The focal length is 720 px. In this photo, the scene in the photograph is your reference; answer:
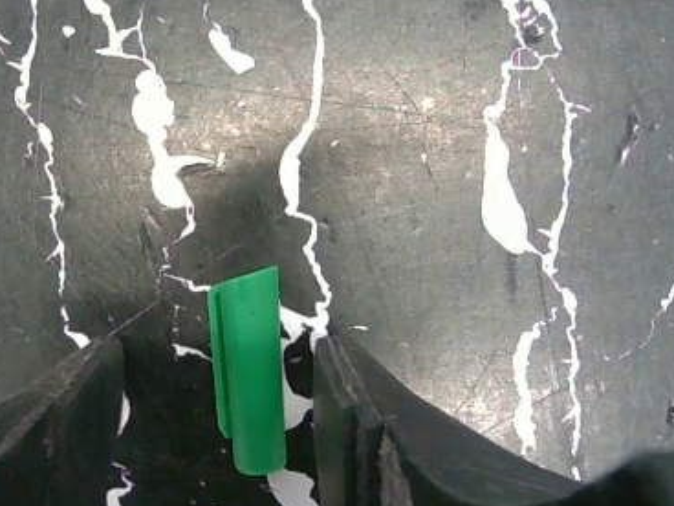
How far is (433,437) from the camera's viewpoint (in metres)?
0.09

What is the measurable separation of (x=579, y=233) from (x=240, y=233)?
0.07 m

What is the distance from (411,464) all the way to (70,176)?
0.323 feet

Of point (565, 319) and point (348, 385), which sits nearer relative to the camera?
point (348, 385)

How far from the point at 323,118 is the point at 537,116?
4.4cm

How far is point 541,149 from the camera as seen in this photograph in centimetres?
15.5

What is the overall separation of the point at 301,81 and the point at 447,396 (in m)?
0.07

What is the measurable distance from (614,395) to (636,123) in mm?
57

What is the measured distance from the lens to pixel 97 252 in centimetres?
14.6

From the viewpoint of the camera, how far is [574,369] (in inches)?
6.27

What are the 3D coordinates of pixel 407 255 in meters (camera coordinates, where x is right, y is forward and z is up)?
(0.014, 0.154, -0.001)

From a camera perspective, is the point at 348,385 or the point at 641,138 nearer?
the point at 348,385

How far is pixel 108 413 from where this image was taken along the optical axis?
0.13 m

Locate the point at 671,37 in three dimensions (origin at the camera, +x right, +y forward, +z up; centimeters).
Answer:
(6.8, 15.6, 4.4)

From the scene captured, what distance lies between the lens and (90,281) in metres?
0.15

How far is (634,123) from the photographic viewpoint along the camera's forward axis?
157 millimetres

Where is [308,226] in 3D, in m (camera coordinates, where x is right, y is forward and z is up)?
(-0.006, 0.151, 0.005)

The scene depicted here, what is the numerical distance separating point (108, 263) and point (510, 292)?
85 mm

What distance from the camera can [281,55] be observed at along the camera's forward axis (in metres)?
0.15

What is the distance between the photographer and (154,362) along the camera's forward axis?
149 millimetres

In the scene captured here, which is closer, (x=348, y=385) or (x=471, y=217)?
(x=348, y=385)
